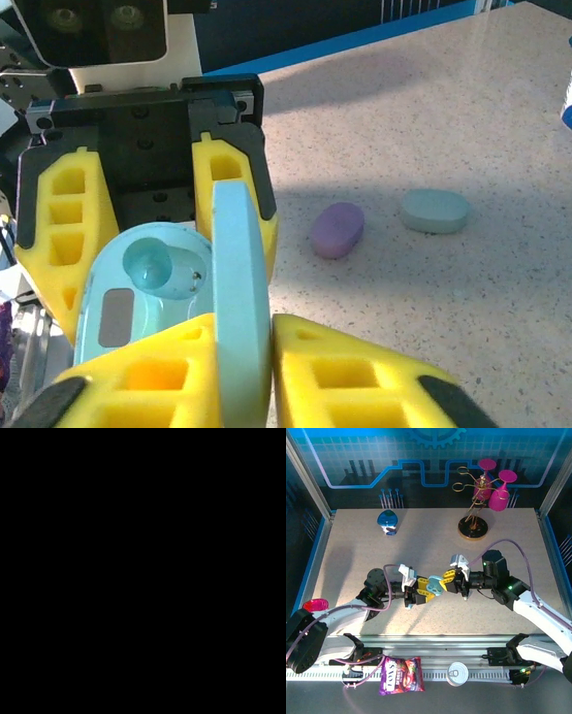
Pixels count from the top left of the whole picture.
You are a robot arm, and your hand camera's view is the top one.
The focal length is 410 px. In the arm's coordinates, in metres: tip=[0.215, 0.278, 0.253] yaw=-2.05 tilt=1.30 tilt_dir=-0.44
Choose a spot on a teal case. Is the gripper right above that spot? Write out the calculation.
Teal case: pixel (435, 209)
Going straight down, the gripper lands at: (248, 334)
Gap right in the picture ≈ 0.146 m
Gap up in the picture ≈ 0.219 m
Picture right, in the arm's axes = (cos(yaw), sin(yaw)) = (cos(-2.05), sin(-2.05)) = (-0.461, -0.887)
Picture up, in the arm's axes = (-sin(yaw), cos(yaw)) = (0.887, -0.461)
Move = gap right × picture right + gap up × picture up = 0.146 × (-0.461, -0.887) + 0.219 × (0.887, -0.461) = (0.127, -0.230) m
New position = tip + move = (0.215, 0.278) + (0.127, -0.230) = (0.342, 0.048) m
Distance to move = √(0.127² + (-0.230)²) = 0.263 m
Lined up (within 0.02 m)? 0.263 ≥ 0.02, so no
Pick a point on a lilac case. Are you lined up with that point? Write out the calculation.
Lilac case: pixel (337, 228)
Going straight down, the gripper lands at: (248, 334)
Gap right in the picture ≈ 0.054 m
Gap up in the picture ≈ 0.211 m
Picture right, in the arm's axes = (cos(yaw), sin(yaw)) = (cos(-2.05), sin(-2.05)) = (-0.461, -0.887)
Picture up, in the arm's axes = (-sin(yaw), cos(yaw)) = (0.887, -0.461)
Move = gap right × picture right + gap up × picture up = 0.054 × (-0.461, -0.887) + 0.211 × (0.887, -0.461) = (0.162, -0.145) m
New position = tip + move = (0.215, 0.278) + (0.162, -0.145) = (0.377, 0.133) m
Distance to move = √(0.162² + (-0.145)²) = 0.217 m
Lined up (within 0.02 m)? 0.217 ≥ 0.02, so no
